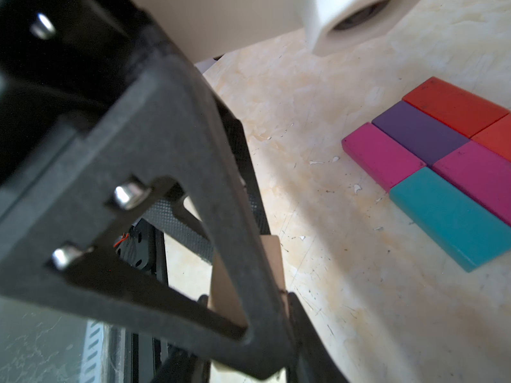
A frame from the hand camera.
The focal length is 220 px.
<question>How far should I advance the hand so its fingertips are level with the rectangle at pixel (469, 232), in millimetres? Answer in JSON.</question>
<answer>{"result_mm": 40}</answer>
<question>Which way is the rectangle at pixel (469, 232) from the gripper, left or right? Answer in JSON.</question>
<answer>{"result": "right"}</answer>
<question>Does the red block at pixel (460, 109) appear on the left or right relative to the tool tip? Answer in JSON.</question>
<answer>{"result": "right"}</answer>
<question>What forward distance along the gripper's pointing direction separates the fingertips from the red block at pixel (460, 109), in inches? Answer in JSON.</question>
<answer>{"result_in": 4}</answer>
